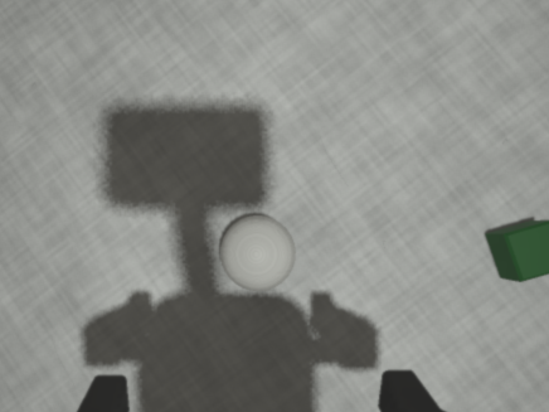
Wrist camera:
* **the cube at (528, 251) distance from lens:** 0.276 m
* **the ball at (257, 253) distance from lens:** 0.260 m
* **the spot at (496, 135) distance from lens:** 0.307 m
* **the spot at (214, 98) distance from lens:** 0.309 m
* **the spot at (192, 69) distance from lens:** 0.310 m
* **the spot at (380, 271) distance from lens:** 0.302 m
